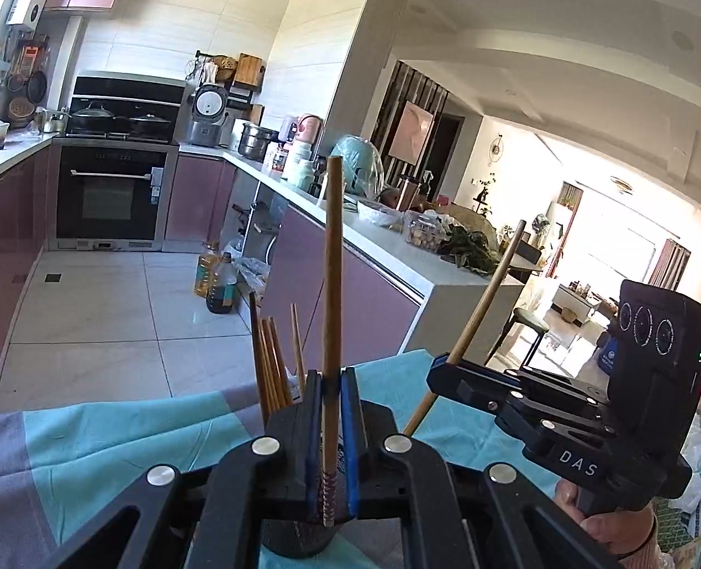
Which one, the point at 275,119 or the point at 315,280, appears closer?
the point at 315,280

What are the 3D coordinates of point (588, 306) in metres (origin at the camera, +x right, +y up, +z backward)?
(3.060, -0.265, -3.566)

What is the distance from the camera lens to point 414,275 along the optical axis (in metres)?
0.830

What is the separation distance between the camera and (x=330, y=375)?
4.45 inches

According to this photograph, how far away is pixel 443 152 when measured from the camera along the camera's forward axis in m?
4.048

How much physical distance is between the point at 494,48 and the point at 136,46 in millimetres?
2613

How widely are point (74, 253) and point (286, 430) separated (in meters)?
2.423

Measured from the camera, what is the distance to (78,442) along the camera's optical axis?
23.8 cm

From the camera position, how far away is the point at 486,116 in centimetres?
382.9

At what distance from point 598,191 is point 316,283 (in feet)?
16.066

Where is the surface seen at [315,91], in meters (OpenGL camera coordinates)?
(-0.186, 1.126, -1.743)

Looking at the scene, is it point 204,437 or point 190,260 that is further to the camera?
point 190,260

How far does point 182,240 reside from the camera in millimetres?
2203

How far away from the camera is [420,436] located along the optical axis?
431 mm

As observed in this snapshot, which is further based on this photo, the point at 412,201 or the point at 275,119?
the point at 275,119

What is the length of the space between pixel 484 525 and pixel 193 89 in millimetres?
2806

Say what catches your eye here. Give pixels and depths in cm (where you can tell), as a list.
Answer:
- oven [110, 201]: 176.3 cm
- brown chopstick [332, 295]
- black mesh holder [298, 541]

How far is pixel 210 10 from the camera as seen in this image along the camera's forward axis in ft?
5.934
